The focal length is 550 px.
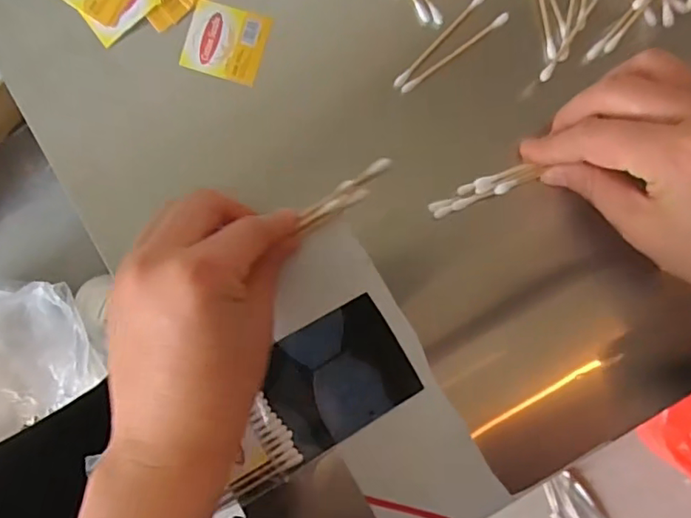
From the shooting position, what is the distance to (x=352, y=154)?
66.7cm

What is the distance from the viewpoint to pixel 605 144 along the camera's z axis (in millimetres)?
246

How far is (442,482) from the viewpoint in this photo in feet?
0.964

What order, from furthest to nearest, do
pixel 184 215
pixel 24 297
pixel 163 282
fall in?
pixel 24 297
pixel 184 215
pixel 163 282

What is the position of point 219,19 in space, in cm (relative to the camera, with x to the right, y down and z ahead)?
(-7.0, -13.3, 30.5)

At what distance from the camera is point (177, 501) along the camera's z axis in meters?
0.215

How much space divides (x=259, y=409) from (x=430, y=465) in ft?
0.315

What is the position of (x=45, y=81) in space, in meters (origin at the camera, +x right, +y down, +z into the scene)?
(-0.170, -0.100, 0.308)

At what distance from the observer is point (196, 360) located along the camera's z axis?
0.220 metres

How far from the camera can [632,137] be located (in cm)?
23.5

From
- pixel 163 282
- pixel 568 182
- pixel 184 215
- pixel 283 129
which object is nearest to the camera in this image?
pixel 163 282

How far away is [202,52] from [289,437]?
0.215 m

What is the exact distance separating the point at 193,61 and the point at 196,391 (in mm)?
186

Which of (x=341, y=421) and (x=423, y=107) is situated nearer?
(x=341, y=421)

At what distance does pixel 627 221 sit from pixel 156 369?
0.222 m

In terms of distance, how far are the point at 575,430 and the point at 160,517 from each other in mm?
215

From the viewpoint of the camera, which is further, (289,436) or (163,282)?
(289,436)

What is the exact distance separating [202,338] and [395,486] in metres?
0.143

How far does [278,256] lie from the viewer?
0.277m

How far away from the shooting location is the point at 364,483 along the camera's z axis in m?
0.291

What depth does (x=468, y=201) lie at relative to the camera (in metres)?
0.291

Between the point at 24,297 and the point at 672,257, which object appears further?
the point at 24,297

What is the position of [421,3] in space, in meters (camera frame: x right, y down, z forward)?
(0.042, -0.143, 0.306)
